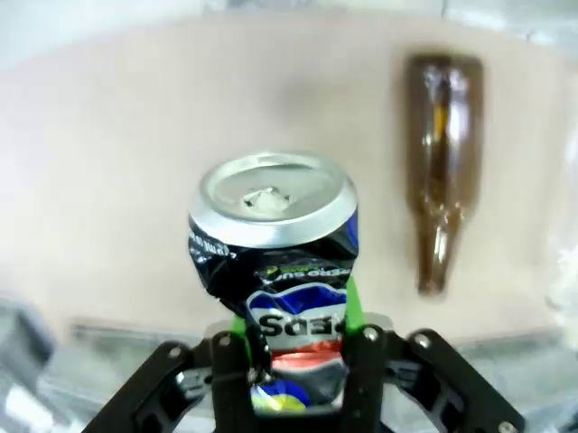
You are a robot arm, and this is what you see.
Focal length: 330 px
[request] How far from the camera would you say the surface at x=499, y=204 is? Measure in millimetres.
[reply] 245 millimetres
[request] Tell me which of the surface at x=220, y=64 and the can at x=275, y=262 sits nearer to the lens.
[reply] The can at x=275, y=262
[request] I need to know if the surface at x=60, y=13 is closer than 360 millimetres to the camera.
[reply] Yes
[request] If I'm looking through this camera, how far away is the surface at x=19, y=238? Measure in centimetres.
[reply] 30 centimetres
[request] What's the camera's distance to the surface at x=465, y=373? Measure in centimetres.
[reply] 8 centimetres
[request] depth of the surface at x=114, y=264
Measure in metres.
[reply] 0.30 metres
